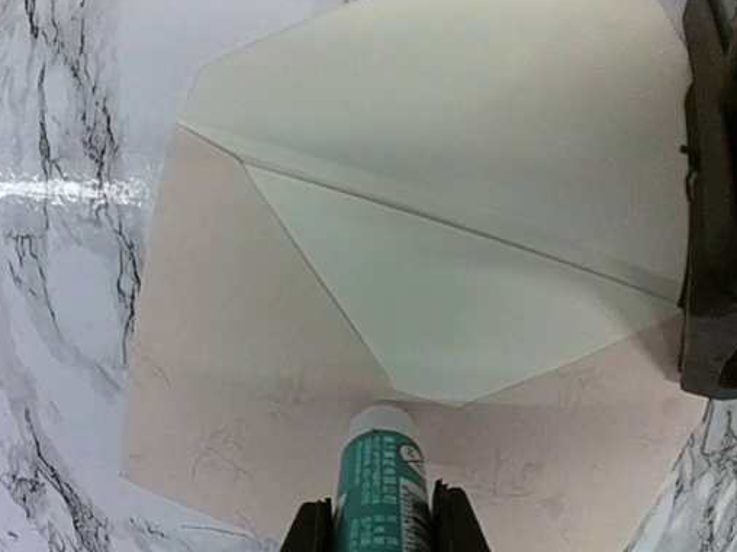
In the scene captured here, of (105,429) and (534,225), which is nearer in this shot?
(534,225)

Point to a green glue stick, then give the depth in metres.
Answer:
[383,455], 0.101 metres

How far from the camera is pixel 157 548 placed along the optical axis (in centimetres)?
14.6

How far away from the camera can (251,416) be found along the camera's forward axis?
13.0 centimetres

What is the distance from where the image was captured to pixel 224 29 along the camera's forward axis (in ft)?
0.361

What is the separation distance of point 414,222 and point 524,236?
0.087ft

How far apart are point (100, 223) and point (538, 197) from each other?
0.114 meters

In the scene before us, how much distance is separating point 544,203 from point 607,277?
0.98 inches

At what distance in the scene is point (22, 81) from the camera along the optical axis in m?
0.116

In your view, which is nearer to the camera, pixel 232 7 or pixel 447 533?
pixel 447 533

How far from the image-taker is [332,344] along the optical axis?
123mm

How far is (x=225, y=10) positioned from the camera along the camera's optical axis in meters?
0.109

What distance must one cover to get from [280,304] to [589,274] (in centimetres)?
7.7

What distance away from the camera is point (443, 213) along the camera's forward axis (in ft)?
0.377

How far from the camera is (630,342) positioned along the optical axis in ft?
0.385

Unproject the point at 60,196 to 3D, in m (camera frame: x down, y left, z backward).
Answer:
(-0.022, 0.087, -0.122)

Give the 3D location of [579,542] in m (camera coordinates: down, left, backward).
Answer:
(0.083, -0.066, -0.132)
